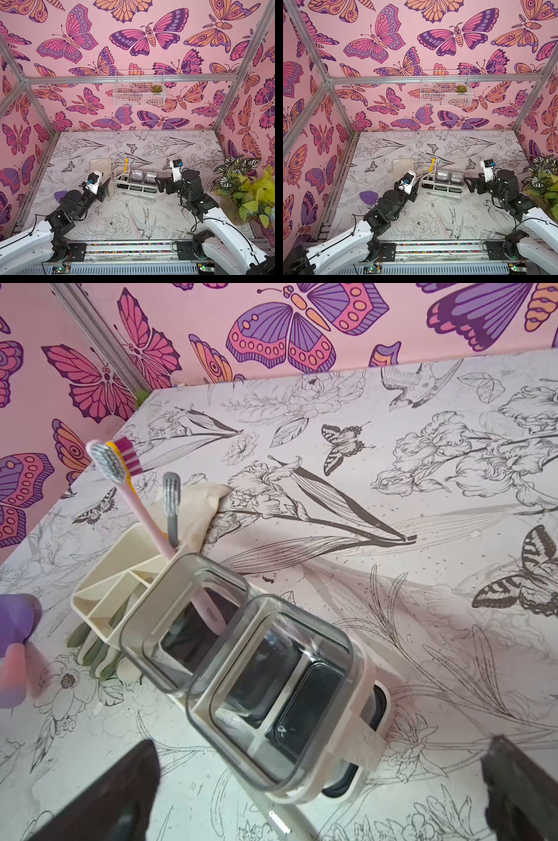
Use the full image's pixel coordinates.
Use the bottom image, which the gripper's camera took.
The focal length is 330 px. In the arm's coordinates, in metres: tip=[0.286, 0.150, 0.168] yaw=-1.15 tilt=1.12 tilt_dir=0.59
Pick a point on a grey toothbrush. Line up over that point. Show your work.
Grey toothbrush: at (171, 501)
Where the gripper would land: (402, 799)
Gap right in the picture ≈ -0.103 m
Gap up in the picture ≈ 0.140 m
Picture right, in the arm's axes = (cos(yaw), sin(yaw)) = (cos(-1.15), sin(-1.15)) = (0.408, -0.913)
Picture up, in the arm's axes = (-sin(yaw), cos(yaw)) = (0.913, 0.408)
Move = gap right × picture right + gap up × picture up = -0.103 × (0.408, -0.913) + 0.140 × (0.913, 0.408) = (0.086, 0.151) m
Target = tip + move = (0.286, 0.150) + (0.086, 0.151) = (0.372, 0.301) m
Length of the move = √(0.086² + 0.151²) = 0.174 m
Lined up to begin with (within 0.02 m)? 0.174 ≥ 0.02, so no
